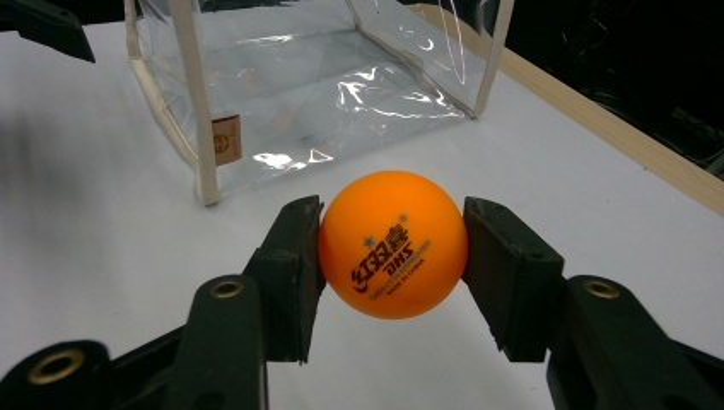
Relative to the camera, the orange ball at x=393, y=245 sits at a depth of 7.2 centimeters.
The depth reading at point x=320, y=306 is 20.2 centimeters.
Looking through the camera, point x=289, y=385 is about 17.4 centimeters away.
